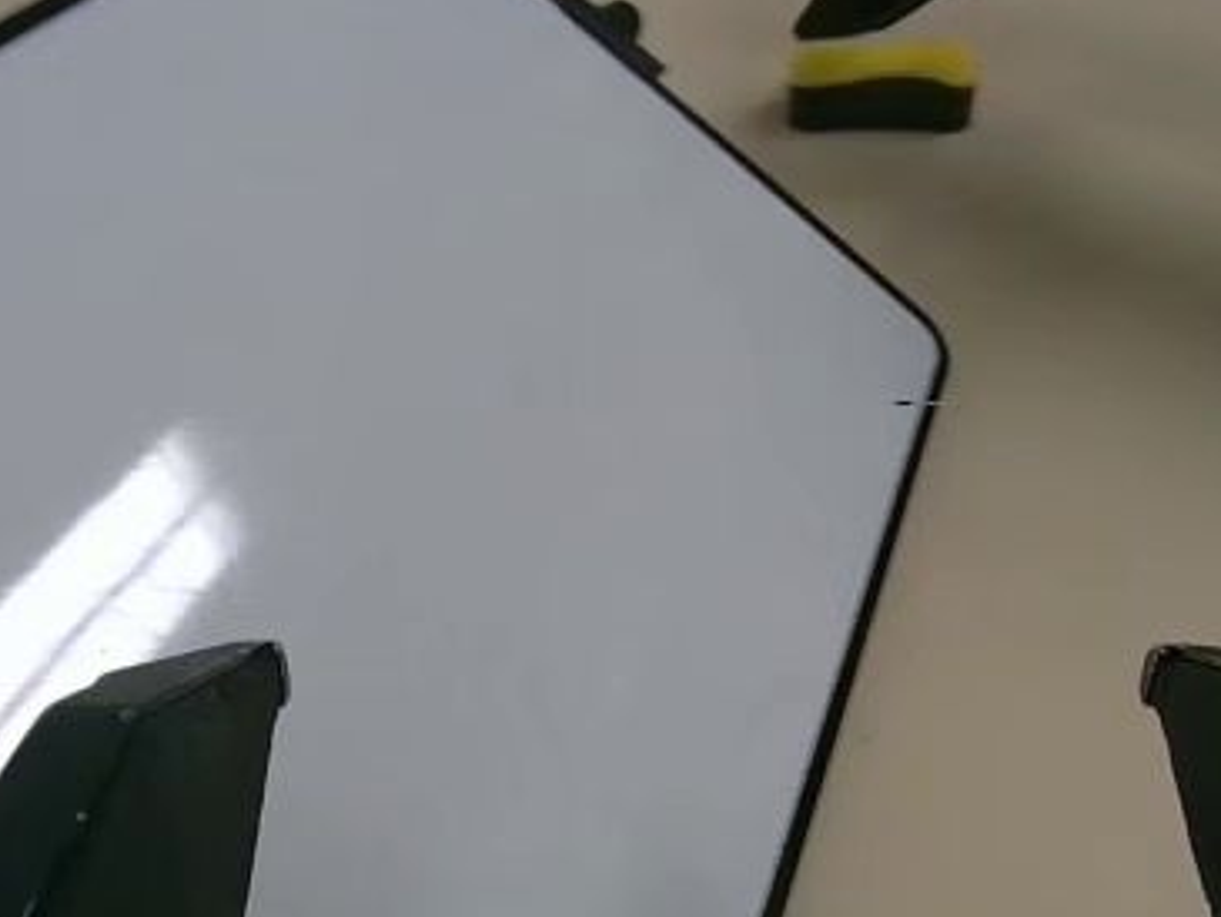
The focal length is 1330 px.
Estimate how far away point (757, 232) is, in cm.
33.6
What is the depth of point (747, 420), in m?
0.29
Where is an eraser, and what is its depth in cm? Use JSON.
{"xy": [881, 78], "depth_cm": 46.6}
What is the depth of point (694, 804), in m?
0.23
